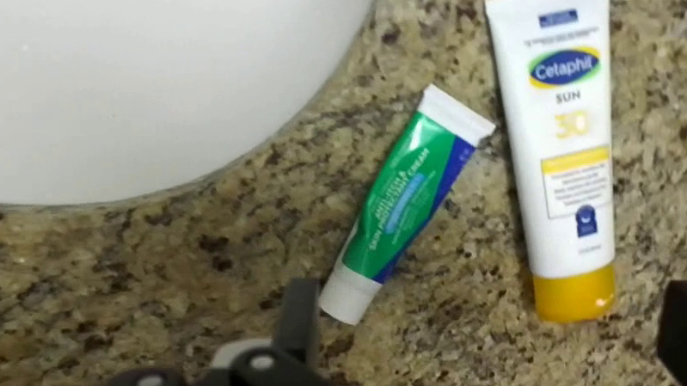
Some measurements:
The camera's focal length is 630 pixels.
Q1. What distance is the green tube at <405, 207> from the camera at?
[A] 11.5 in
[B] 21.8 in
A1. [A] 11.5 in

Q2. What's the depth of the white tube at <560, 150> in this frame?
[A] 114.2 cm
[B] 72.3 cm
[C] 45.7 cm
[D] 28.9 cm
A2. [D] 28.9 cm

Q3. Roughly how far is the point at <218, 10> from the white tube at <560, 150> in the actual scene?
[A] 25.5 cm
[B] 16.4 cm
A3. [B] 16.4 cm

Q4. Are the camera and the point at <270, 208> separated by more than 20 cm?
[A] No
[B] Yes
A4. [B] Yes

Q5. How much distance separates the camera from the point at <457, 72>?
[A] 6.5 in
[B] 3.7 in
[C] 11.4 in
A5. [C] 11.4 in

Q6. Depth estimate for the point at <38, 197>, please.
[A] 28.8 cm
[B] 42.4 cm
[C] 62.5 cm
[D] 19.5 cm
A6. [A] 28.8 cm

